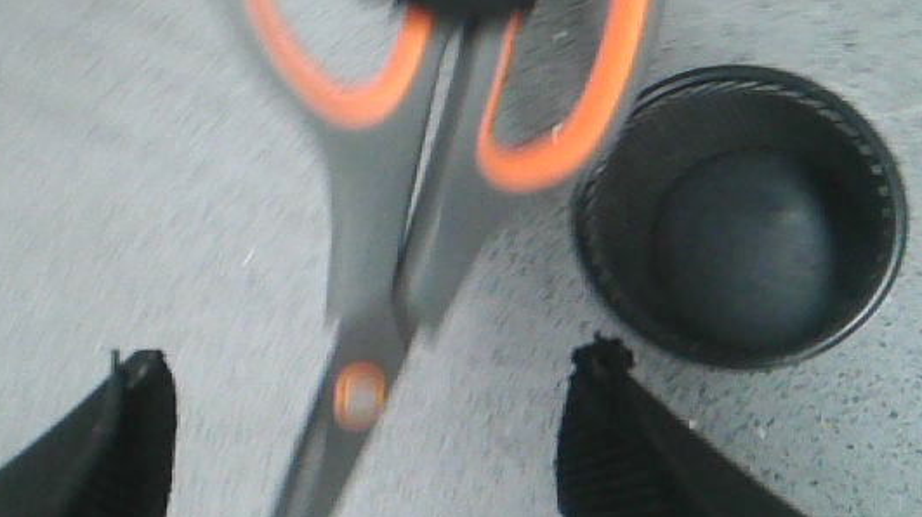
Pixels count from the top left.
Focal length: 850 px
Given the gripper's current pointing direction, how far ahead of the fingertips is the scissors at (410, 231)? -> 4.3 centimeters forward.
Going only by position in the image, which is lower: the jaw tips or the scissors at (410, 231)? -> The jaw tips.
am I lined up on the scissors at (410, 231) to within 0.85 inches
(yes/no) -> Yes
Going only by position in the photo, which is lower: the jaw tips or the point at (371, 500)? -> The point at (371, 500).
